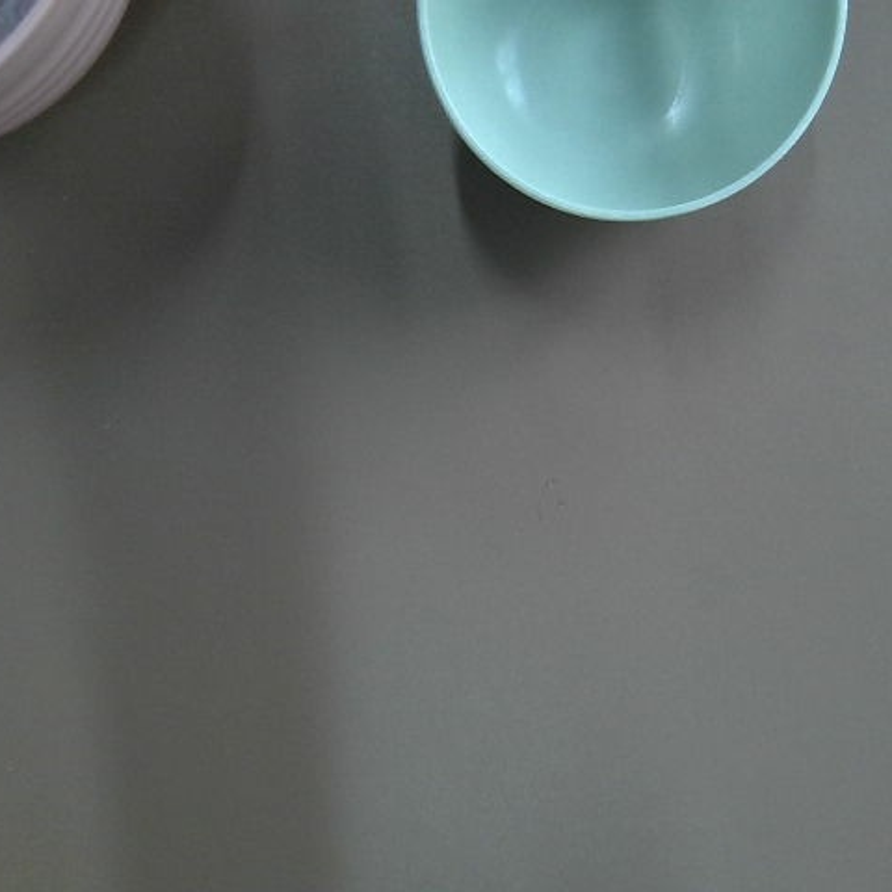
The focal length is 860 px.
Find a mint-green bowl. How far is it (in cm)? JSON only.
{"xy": [623, 110], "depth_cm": 32.4}
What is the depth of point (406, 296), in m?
0.333
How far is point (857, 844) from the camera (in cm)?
35.3
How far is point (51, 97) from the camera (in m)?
0.276
